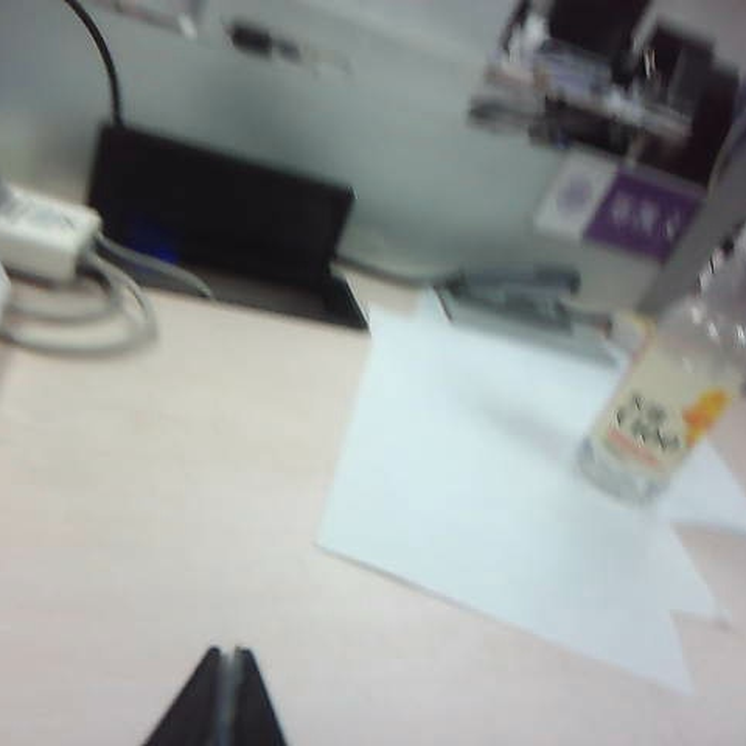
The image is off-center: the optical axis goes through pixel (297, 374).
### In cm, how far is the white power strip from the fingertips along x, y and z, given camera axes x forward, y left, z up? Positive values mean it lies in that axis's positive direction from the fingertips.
(37.3, 16.3, 13.1)

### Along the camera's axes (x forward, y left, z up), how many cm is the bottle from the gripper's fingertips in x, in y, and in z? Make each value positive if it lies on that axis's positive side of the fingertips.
(35.3, -25.3, 3.5)

